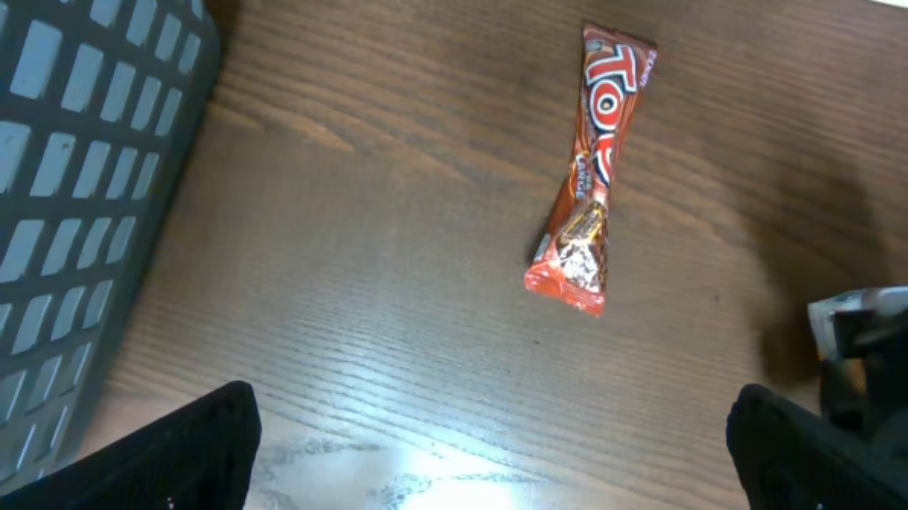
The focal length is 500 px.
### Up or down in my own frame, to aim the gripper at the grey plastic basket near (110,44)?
up

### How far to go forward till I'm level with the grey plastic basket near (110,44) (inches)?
5.7

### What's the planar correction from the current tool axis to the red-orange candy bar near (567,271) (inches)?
right: 1.8, down: 3.1

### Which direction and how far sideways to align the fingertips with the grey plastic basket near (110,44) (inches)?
left: 6.2

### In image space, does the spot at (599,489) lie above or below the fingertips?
below

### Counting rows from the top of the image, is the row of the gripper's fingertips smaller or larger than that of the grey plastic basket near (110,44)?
larger

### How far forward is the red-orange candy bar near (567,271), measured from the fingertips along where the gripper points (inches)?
7.6

